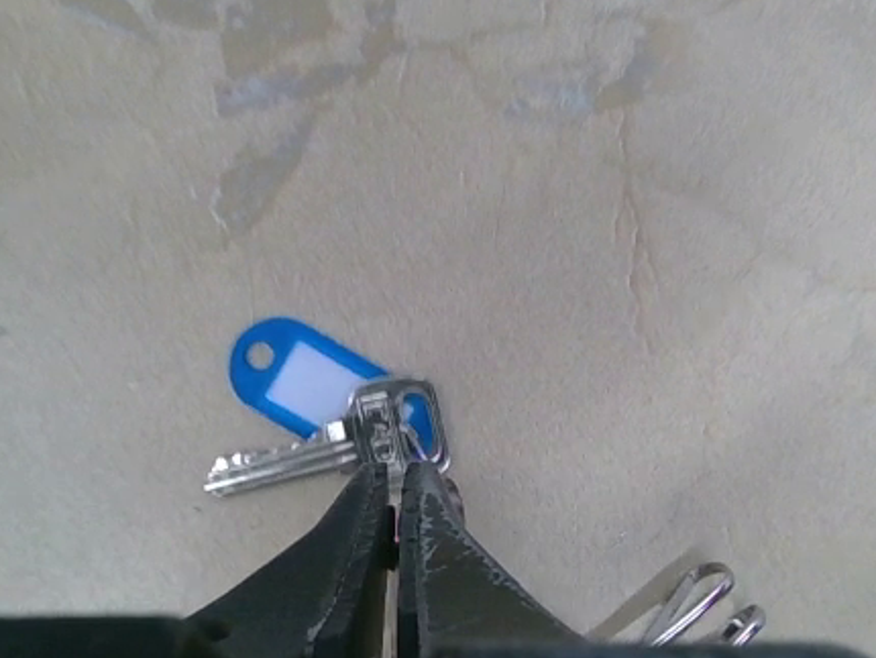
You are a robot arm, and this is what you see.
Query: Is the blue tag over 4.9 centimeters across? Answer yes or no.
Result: no
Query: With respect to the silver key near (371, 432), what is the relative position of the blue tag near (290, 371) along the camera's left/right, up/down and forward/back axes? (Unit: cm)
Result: 1.8 left, 1.3 up, 0.2 forward
